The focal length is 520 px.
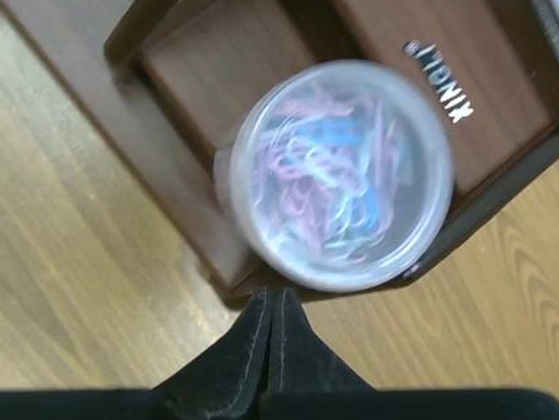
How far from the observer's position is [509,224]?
321 mm

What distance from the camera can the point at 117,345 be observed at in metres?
0.254

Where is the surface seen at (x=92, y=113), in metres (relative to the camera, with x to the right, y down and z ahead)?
(-0.073, -0.038, 0.206)

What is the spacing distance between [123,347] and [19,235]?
0.072m

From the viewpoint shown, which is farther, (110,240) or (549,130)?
(110,240)

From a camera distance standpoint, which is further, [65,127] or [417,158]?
[65,127]

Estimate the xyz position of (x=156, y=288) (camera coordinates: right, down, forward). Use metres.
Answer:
(-0.061, 0.039, 0.258)

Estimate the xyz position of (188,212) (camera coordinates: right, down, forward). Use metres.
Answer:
(-0.037, 0.001, 0.217)

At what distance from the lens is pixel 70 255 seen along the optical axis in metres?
0.246

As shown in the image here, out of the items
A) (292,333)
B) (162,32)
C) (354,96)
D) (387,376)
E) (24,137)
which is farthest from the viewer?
(387,376)

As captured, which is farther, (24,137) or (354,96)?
(24,137)

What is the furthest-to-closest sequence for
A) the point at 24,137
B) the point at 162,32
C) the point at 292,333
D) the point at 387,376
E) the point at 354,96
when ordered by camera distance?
the point at 387,376
the point at 24,137
the point at 162,32
the point at 354,96
the point at 292,333

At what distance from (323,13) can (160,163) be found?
91 millimetres

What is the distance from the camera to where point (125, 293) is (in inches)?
10.01

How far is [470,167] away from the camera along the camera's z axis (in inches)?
6.15

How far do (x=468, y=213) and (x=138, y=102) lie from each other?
5.22 inches

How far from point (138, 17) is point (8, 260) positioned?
0.471 feet

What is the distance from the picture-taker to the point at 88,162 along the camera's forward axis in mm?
247

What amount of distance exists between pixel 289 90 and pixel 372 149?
2.8cm

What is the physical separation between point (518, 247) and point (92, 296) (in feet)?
0.830

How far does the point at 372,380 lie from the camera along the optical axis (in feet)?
0.972

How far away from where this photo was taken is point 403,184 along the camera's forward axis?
14.3 cm

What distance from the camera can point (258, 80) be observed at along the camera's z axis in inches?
7.02
